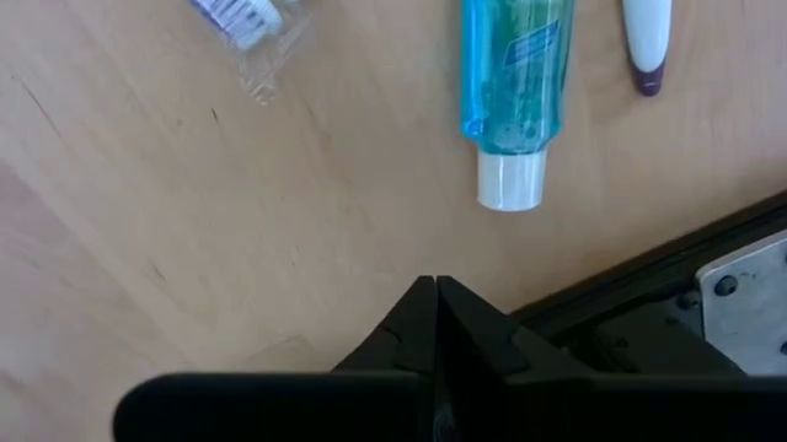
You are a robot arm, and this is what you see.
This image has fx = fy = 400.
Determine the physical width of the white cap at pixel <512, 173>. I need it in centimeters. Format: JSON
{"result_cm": 2.1}
